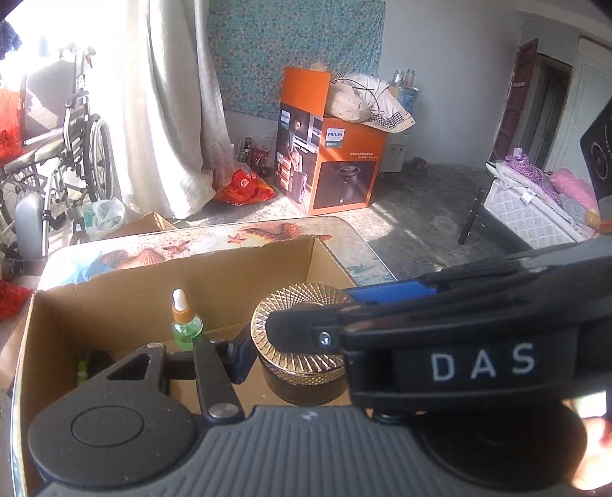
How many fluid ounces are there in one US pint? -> 16 fluid ounces
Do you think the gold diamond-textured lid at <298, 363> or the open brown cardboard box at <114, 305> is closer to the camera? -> the gold diamond-textured lid
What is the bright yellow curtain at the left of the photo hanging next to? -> The curtain is not yellow but whitish, and it hangs beside a wheelchair.
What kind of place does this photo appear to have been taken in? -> It appears to be a cluttered room in a home, with a grey floor and pale walls.
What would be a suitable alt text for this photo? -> A black gripper holds a round item with a gold textured lid over an open cardboard box in a cluttered room.
